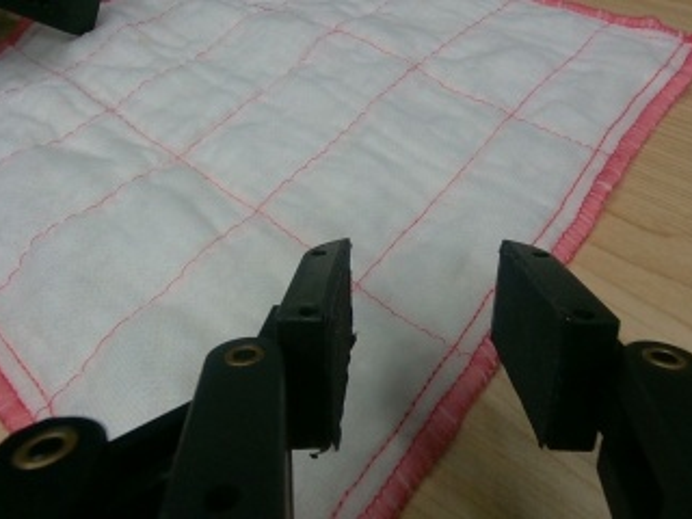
Along the viewing axis, point column 383, row 234 lies beyond point column 690, row 487 by 11 centimetres.
The direct distance between point column 690, row 487 and point column 386, row 70 works out to 19 centimetres.
distance from point column 383, row 234 to point column 634, row 256 is roughly 8 centimetres
Subtracting the depth of point column 18, row 344 from that of point column 386, row 70 gives 6 centimetres.
The direct distance between point column 517, row 217 and point column 251, row 258 works out to 9 centimetres.
Point column 634, row 256 is at a depth of 14 centimetres.
The camera depth at point column 517, row 217 is 15 centimetres.
